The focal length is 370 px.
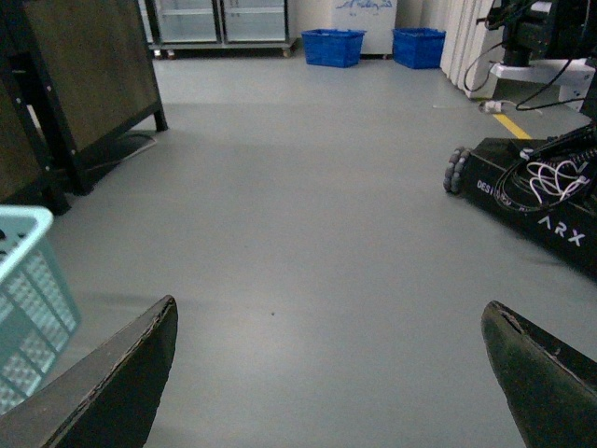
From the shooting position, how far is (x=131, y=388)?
76 millimetres

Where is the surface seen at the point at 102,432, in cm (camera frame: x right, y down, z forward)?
(-3.6, 3.8, 6.8)

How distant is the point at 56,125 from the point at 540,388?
1396 millimetres

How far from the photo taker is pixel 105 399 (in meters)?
0.068

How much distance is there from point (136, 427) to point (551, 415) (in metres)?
0.087

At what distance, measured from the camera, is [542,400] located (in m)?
0.078

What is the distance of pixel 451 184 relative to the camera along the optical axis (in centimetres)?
116.2

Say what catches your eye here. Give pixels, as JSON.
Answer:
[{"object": "dark wooden cabinet", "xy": [85, 65]}]

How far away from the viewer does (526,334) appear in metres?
0.082

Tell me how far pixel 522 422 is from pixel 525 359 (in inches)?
0.59

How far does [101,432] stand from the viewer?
0.222 ft

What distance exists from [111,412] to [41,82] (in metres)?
1.338

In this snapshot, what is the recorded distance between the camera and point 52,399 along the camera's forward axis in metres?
0.063

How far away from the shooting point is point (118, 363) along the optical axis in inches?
2.82

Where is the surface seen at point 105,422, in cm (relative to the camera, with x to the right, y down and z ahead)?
(-3.6, 3.6, 6.9)
